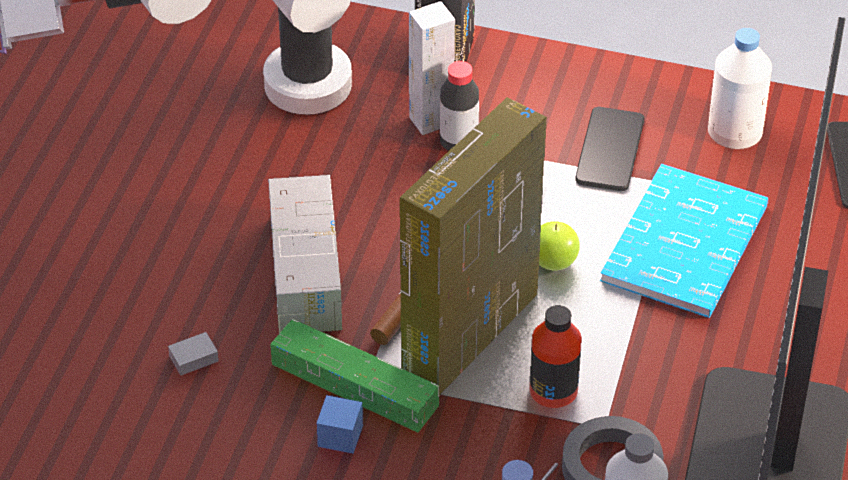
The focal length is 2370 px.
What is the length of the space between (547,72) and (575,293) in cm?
39.5

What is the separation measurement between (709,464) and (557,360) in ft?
0.673

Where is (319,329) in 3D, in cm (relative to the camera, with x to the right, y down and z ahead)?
(-12.3, 10.5, 278.9)

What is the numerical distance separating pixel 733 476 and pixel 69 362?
777mm

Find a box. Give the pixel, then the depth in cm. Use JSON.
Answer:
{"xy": [355, 375], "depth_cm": 269.7}

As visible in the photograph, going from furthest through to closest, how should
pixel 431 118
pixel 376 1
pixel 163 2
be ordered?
pixel 376 1
pixel 431 118
pixel 163 2

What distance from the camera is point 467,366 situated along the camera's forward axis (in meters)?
2.752

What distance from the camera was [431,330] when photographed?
8.691 ft

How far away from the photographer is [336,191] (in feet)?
9.694

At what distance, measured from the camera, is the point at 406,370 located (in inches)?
107.52

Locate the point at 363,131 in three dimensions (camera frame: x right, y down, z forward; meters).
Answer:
(-0.077, -0.139, 3.030)

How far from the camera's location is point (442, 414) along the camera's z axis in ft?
8.876

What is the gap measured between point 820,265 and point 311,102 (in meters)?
0.678

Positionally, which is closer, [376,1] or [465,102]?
[465,102]

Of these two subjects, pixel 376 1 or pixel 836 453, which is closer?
pixel 836 453

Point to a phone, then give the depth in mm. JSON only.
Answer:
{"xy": [609, 149], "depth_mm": 2994}

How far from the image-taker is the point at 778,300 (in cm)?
282.8

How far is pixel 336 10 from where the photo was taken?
9.697ft

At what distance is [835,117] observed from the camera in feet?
10.004
